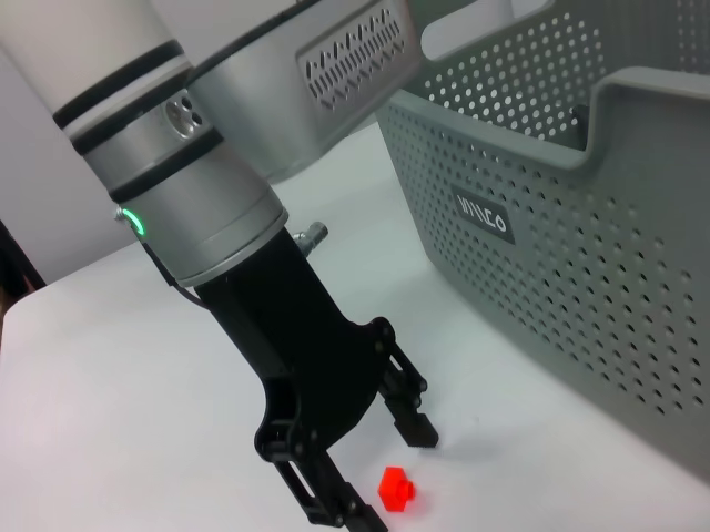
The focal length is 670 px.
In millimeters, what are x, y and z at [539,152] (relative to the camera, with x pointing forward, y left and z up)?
(261, -69, 46)

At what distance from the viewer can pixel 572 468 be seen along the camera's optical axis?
323 mm

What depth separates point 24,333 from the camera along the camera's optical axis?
2.148ft

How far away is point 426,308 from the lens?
0.466 metres

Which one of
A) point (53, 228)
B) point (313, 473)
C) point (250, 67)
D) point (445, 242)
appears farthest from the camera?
point (53, 228)

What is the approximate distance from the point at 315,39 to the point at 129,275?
0.514 metres

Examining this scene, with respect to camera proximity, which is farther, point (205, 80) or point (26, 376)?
point (26, 376)

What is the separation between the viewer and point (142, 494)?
411mm

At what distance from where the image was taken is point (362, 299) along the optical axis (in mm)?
503

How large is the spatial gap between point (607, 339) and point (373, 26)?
6.49 inches

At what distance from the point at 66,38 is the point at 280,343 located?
0.131 metres

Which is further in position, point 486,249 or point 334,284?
point 334,284

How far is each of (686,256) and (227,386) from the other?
1.088 ft

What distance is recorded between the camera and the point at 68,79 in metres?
0.229

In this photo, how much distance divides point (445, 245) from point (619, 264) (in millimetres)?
178

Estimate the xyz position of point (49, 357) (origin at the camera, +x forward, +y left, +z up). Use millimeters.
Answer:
(598, 275, -77)

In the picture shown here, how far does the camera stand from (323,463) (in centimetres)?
27.6

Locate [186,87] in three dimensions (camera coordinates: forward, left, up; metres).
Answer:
(0.233, 0.060, 0.063)

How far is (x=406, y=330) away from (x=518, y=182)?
0.187 m

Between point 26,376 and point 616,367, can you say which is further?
point 26,376

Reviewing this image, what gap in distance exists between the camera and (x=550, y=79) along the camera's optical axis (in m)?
0.525

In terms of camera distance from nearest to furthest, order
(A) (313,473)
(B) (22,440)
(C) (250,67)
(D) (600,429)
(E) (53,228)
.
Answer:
1. (C) (250,67)
2. (A) (313,473)
3. (D) (600,429)
4. (B) (22,440)
5. (E) (53,228)

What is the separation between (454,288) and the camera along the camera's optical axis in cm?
47.2
